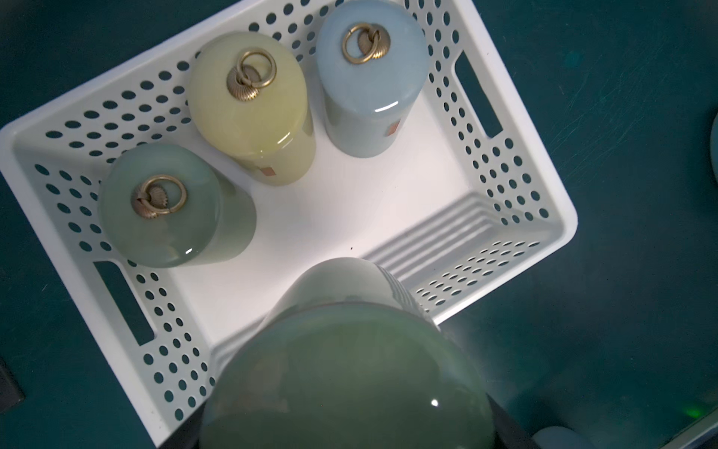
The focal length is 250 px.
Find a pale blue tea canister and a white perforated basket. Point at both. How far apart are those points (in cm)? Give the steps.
Pale blue tea canister: pixel (372, 55), depth ≈ 16.2 cm
White perforated basket: pixel (454, 209), depth ≈ 26.3 cm
Gap in the image plane ≈ 12.3 cm
Depth gap = 26.3 − 16.2 = 10.1 cm
Straight-line distance = √(gap in the image plane² + depth gap²) = √(12.3² + 10.1²) = 15.9 cm
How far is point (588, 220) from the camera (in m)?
0.27
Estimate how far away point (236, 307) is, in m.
0.25
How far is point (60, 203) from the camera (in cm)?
17.9
